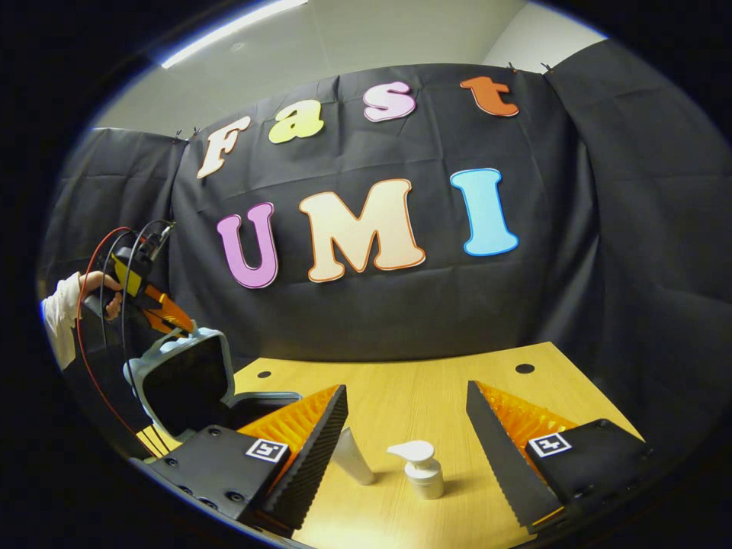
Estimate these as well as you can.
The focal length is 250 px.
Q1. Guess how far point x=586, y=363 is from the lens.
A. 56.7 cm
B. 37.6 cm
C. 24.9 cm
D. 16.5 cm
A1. A

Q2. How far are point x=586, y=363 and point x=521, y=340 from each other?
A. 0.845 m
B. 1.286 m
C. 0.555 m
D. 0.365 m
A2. D

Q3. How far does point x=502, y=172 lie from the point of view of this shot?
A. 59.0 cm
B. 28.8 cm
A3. A

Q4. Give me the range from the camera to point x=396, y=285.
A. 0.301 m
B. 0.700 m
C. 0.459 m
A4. B

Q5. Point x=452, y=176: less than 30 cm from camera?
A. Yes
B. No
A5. B

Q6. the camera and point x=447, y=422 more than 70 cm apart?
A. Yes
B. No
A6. B

